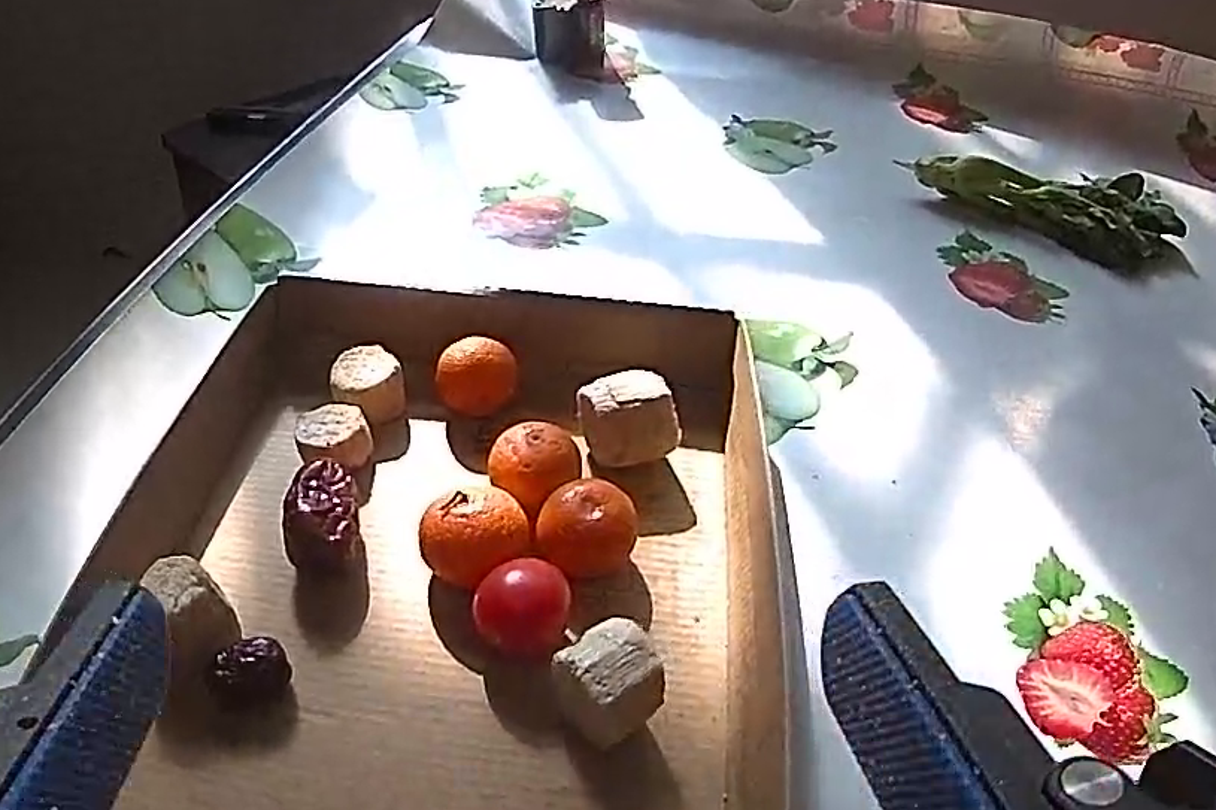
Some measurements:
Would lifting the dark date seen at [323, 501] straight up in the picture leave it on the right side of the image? no
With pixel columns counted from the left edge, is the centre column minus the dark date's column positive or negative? positive
